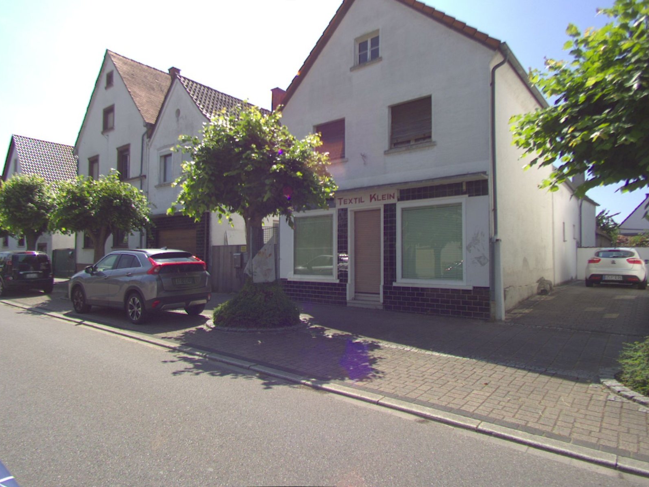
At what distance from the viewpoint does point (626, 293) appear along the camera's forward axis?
12306 millimetres

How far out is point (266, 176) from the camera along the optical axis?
7.46 m

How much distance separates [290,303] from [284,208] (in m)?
2.08

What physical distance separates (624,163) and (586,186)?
2.85 feet

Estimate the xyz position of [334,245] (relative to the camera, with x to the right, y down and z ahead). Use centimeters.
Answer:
(26, 4, 1180)

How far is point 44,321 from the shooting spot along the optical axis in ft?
30.0

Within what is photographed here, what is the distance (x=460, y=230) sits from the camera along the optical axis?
972 centimetres

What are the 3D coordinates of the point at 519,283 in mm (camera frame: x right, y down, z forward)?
(4995, 994, 10828)

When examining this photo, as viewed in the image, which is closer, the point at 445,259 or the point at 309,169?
the point at 309,169

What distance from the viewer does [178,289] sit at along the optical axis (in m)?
8.78

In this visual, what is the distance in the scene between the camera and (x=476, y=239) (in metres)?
9.43

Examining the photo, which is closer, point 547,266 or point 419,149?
point 419,149

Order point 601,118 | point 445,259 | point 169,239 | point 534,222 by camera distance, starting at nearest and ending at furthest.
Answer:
point 601,118, point 445,259, point 534,222, point 169,239

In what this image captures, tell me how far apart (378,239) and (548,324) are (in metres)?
4.31

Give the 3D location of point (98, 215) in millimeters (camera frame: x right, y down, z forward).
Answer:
(-7387, -881, 12708)

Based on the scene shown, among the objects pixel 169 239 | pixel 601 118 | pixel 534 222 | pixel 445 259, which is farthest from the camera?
pixel 169 239

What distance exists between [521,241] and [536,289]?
6.02 ft

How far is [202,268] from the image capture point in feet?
31.1

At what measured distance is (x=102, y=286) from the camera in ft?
30.4

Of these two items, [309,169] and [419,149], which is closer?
[309,169]

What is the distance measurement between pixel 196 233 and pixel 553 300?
39.8 feet

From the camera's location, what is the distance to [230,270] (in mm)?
14632

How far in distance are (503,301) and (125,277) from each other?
330 inches
